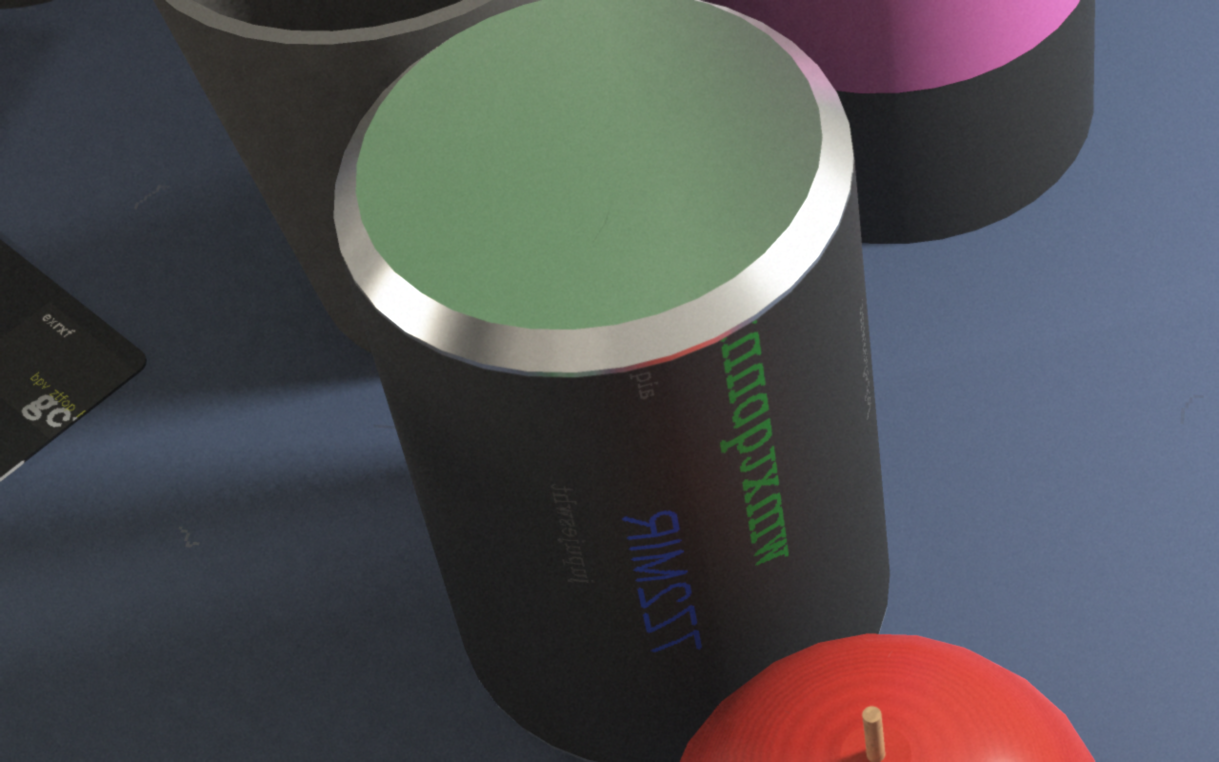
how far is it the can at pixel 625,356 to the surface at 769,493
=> 4.3 cm.
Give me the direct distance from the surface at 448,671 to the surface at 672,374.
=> 11.6 cm.
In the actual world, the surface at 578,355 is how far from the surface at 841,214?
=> 4.3 cm.
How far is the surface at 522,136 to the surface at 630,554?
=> 6.2 cm.
